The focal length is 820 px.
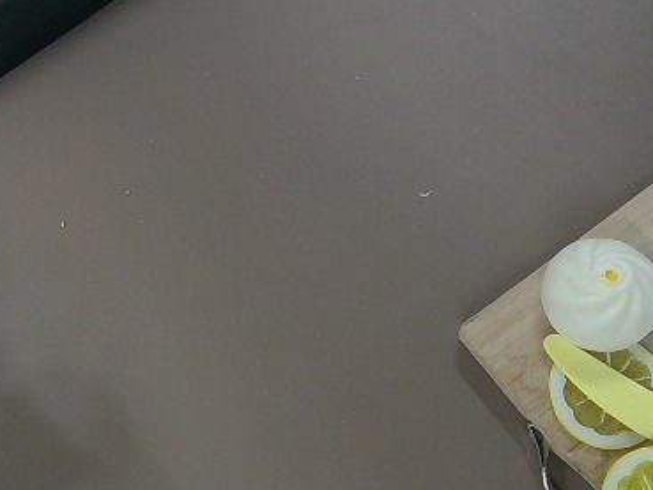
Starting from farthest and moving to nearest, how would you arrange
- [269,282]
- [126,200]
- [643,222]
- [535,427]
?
1. [126,200]
2. [269,282]
3. [643,222]
4. [535,427]

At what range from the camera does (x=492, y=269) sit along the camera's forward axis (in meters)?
0.475

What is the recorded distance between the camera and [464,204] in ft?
1.615

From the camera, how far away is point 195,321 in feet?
1.608

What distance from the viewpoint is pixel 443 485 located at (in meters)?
0.435

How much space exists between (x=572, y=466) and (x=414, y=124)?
22.2 cm

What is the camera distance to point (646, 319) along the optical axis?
410 millimetres

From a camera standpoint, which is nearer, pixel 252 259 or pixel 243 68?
pixel 252 259

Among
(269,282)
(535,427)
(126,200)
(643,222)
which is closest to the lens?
(535,427)

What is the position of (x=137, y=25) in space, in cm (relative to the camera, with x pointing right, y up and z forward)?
(-13.4, 15.5, 57.8)

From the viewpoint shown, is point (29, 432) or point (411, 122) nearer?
point (29, 432)

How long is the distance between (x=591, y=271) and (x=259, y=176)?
0.212m

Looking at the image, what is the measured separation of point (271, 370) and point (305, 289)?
0.052 m

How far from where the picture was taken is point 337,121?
1.725ft

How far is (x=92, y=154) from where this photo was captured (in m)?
0.544

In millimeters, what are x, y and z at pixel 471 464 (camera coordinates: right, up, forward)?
(77, -116, 437)

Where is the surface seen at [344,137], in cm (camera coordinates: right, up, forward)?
(1.1, 6.8, 52.1)

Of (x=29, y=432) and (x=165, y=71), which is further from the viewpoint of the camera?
(x=165, y=71)

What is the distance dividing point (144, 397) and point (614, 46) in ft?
1.172

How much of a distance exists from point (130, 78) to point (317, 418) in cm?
26.9

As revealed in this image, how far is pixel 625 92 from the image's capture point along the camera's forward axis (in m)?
0.503

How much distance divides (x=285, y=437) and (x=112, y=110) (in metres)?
0.254

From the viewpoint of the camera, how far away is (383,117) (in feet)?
1.712
